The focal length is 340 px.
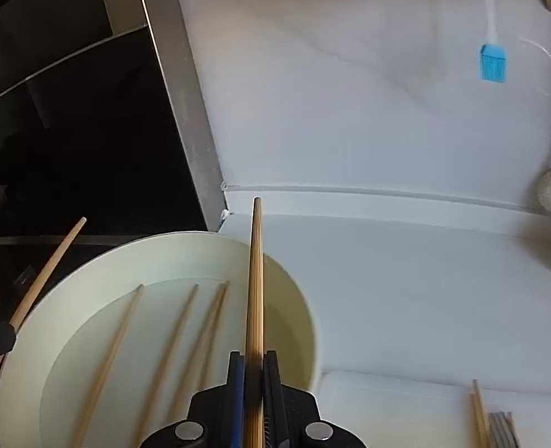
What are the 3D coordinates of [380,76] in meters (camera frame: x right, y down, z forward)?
(0.121, -0.175, 0.360)

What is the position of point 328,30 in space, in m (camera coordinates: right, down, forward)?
(0.062, -0.222, 0.343)

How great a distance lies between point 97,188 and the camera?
1.466ft

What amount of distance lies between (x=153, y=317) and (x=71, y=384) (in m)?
0.110

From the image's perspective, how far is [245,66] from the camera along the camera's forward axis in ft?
1.280

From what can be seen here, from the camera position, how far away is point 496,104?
333mm

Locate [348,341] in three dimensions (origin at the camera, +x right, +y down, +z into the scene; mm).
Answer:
(69, 107, 301)

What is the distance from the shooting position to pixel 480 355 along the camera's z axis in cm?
26.4

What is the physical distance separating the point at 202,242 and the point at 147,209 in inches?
6.16

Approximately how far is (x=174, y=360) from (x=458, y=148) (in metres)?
0.399

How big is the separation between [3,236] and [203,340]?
2.101 ft

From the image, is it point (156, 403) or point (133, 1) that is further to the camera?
point (133, 1)

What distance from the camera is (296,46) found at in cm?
36.3

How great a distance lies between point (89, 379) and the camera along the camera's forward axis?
26.5 centimetres

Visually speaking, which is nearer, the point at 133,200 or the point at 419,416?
the point at 419,416

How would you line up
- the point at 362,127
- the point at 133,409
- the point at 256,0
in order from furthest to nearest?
1. the point at 362,127
2. the point at 256,0
3. the point at 133,409

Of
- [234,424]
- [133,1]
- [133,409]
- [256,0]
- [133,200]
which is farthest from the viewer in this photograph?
[133,200]

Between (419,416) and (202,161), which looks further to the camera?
(202,161)

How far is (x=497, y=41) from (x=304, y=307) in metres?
0.365

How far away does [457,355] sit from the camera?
269 mm

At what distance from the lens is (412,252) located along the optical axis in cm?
39.3

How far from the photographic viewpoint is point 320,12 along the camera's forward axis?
333 millimetres

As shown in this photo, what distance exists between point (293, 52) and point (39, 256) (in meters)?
0.535
